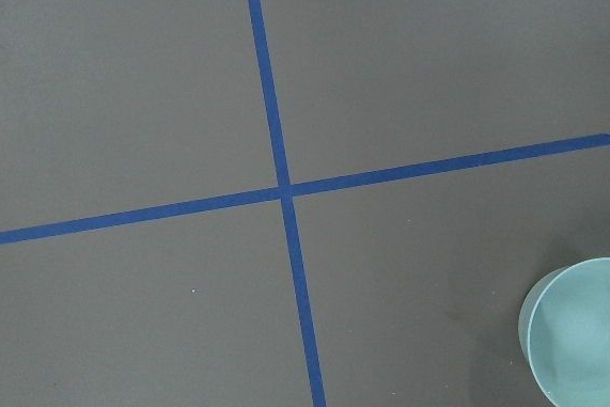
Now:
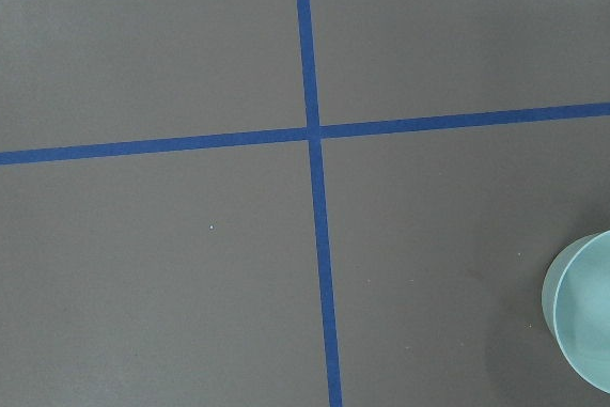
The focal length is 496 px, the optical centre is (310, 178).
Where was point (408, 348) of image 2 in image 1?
[394, 394]
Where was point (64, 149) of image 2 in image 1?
[47, 226]
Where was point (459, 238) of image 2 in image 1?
[434, 282]
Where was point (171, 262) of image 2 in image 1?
[157, 328]
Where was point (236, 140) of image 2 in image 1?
[212, 205]
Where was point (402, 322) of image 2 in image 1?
[385, 368]
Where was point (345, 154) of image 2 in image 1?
[317, 209]
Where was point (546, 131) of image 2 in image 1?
[506, 173]
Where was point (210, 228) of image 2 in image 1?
[193, 291]
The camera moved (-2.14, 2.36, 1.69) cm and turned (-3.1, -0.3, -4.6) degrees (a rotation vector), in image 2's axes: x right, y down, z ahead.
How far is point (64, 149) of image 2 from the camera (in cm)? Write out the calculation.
Match in image 1: (47, 226)
Lens distortion: small
With the camera's turn undone = (47, 226) rotated by (3.1, 0.3, 4.6) degrees = (49, 178)
Disparity in y = 178 - 149 = 29 px
Pixels from centre = 178 - 178 = 0 px
Depth = (focal length · move down - pixels from centre · move ahead) / disparity = (496 · 2.36 - 0 · 1.69) / 29 = (1170.56 - 0) / 29 = 1170.56 / 29 = 40.4 cm
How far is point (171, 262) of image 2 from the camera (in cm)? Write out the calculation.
Match in image 1: (157, 328)
Lens distortion: small
With the camera's turn undone = (157, 328) rotated by (3.1, 0.3, 4.6) degrees = (152, 287)
Disparity in y = 287 - 262 = 25 px
Pixels from centre = 287 - 178 = 109 px
Depth = (focal length · move down - pixels from centre · move ahead) / disparity = (496 · 2.36 - 109 · 1.69) / 25 = (1170.56 - 184.21) / 25 = 986.35 / 25 = 39.5 cm
